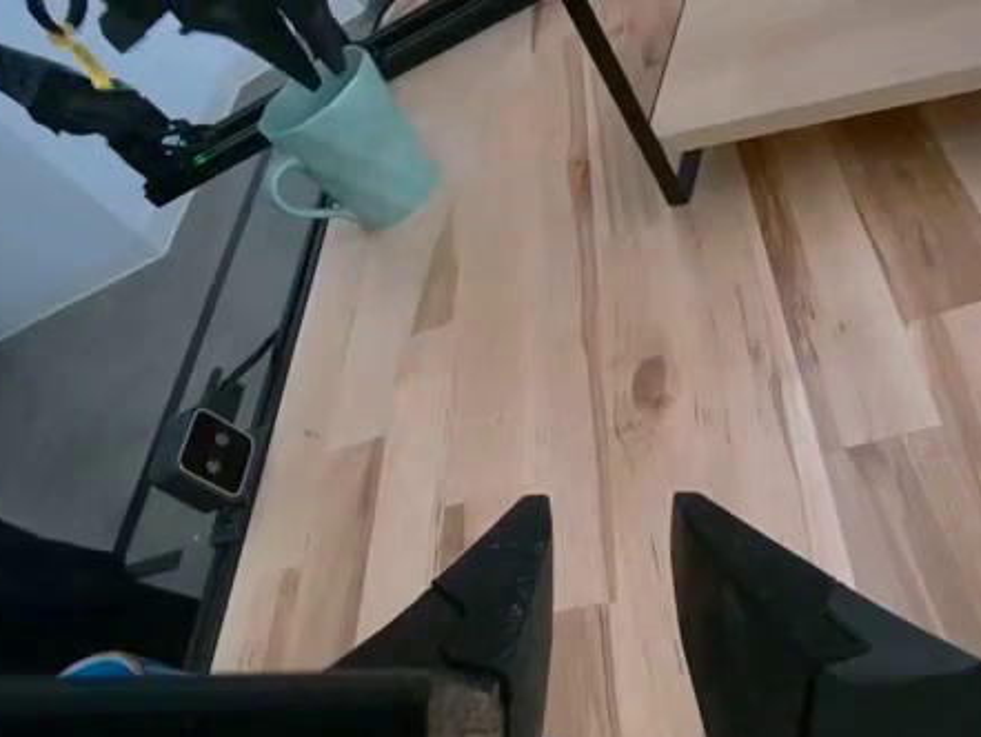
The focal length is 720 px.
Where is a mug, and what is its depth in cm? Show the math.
Position in the image: (354, 136)
Edge pixels: (270, 197), (403, 116)
Size in the image = √((403 − 270)² + (197 − 116)²) = 156 px
Physical size ≈ 10.8 cm
Depth = focal length × physical size ÷ size in the image = 720 × 10.8 ÷ 156 = 49.8 cm
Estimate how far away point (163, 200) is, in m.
0.799
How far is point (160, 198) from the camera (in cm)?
79.5
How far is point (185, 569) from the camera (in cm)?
180.7
